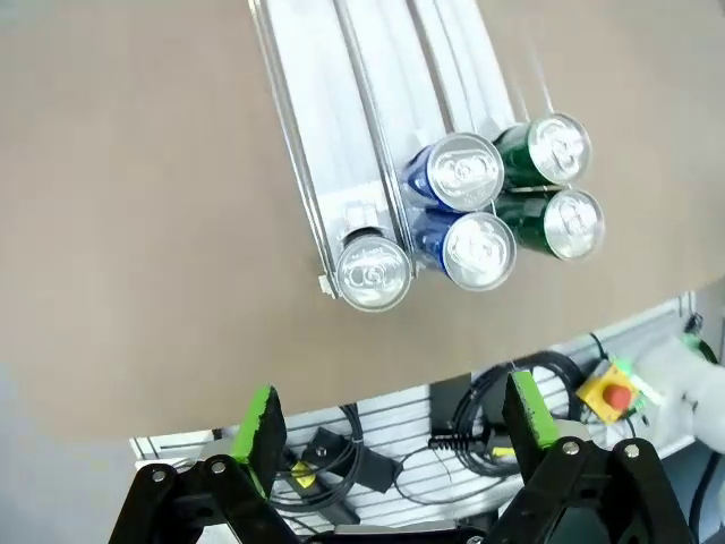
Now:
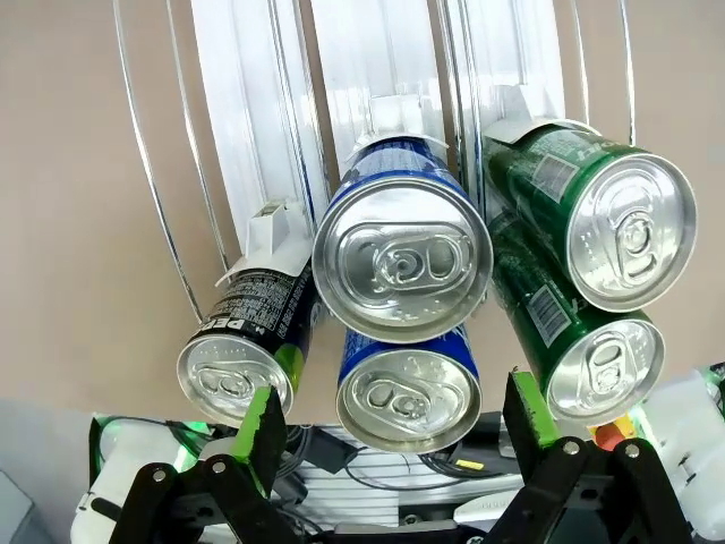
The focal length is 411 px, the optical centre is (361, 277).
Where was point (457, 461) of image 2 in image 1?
[493, 450]
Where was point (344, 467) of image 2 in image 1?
[394, 485]
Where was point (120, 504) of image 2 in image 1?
hidden
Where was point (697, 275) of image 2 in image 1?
[635, 228]
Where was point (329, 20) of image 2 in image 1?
[375, 95]
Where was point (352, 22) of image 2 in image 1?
[389, 95]
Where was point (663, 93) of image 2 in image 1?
[576, 112]
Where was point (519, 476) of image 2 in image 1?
hidden
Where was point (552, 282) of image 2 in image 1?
[531, 199]
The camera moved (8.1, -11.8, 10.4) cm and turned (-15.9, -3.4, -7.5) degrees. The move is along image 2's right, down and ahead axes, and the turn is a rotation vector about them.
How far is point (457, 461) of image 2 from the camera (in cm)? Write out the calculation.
Match in image 1: (493, 450)
Lens distortion: too large to triangulate
Estimated depth ≈ 49.4 cm
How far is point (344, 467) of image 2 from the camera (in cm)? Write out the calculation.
Match in image 1: (394, 485)
Lens distortion: too large to triangulate
Estimated depth ≈ 56.4 cm
